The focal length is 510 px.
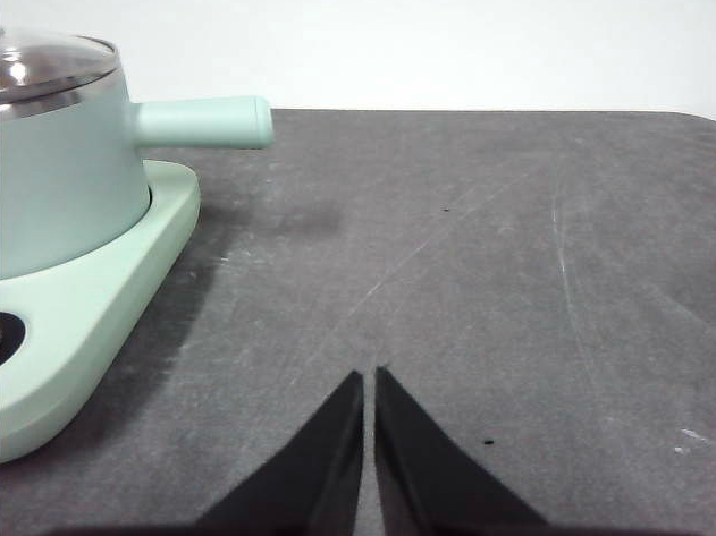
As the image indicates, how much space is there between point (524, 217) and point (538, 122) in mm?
269

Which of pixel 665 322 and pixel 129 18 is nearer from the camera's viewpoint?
pixel 665 322

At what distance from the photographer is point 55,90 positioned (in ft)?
0.819

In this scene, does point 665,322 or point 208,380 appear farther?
point 665,322

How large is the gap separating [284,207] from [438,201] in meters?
0.141

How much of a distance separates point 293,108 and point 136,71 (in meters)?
0.207

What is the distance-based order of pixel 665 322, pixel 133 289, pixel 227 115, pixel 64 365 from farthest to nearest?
1. pixel 665 322
2. pixel 227 115
3. pixel 133 289
4. pixel 64 365

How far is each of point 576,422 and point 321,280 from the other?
0.185m

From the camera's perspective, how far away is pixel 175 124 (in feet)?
0.992

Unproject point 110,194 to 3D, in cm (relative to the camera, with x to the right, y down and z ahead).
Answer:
(-14.0, -4.2, 29.3)

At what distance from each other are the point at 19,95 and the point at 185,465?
0.188 m

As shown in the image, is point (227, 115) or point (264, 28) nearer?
point (227, 115)

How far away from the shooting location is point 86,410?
0.267 meters

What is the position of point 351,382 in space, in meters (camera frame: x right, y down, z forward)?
(-0.001, 0.025, 0.112)

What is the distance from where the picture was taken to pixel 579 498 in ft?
0.744

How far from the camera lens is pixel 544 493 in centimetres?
22.8

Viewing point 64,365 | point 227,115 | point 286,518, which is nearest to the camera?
point 286,518

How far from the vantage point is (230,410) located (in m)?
0.267

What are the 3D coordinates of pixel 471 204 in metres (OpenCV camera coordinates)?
(0.103, -0.058, 0.464)

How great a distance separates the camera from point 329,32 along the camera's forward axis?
644 millimetres

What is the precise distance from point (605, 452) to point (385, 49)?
1.828ft

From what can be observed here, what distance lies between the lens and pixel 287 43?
2.144ft

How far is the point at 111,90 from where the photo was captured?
28.2 centimetres
